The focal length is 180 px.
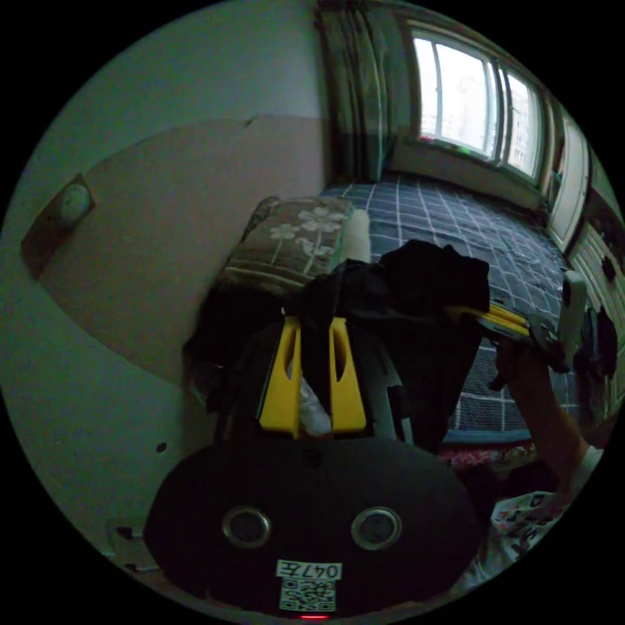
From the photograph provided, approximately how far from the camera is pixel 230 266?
483 millimetres

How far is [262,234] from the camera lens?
52.1cm

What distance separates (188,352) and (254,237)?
389 mm

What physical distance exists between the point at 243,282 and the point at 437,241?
86.5 centimetres

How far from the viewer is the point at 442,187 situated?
1261mm

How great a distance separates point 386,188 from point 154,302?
161.2 cm

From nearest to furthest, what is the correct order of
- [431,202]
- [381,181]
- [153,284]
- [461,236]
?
[153,284] → [461,236] → [431,202] → [381,181]

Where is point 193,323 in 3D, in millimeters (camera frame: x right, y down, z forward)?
(-342, 13, 454)

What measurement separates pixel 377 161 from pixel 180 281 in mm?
1657

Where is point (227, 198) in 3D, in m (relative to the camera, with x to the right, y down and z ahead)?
(-0.272, -0.374, 0.463)

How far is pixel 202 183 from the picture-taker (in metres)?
0.360

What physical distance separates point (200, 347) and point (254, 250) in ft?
0.994

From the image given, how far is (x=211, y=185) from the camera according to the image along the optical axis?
0.389 m

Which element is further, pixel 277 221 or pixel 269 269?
pixel 277 221

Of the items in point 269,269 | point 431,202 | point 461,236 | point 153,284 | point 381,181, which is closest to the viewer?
point 153,284

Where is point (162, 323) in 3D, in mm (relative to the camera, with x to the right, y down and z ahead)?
(-371, 11, 357)

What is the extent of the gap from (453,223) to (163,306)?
1393 millimetres

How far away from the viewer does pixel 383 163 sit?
1.264m

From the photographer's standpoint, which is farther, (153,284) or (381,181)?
(381,181)

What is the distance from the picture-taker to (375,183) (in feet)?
4.190

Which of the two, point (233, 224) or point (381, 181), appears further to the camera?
point (381, 181)

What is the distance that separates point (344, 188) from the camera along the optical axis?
121.1 centimetres

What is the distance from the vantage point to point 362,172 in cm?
127.8
